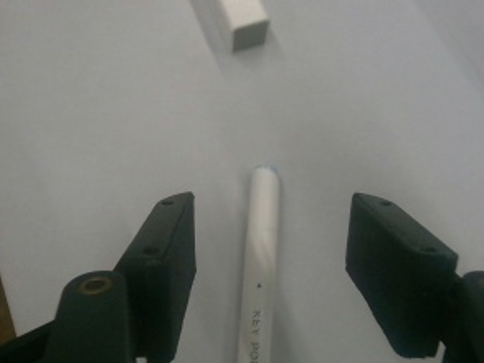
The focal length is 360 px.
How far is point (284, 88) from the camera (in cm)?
17.7
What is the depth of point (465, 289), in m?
0.064
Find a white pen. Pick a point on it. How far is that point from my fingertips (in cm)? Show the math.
Where the fingertips would meet: at (261, 218), depth ~ 11.2 cm
White pen: at (263, 215), depth ~ 14.9 cm
Ahead = object depth - fingertip depth = 14.9 - 11.2 = 3.7 cm
Right of the fingertips ~ 0.4 cm
Down from the fingertips ~ 0.1 cm
Straight-line distance = sqrt(ahead**2 + right**2 + down**2) = sqrt(3.7**2 + 0.4**2 + 0.1**2) = 3.7 cm
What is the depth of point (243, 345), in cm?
13.8
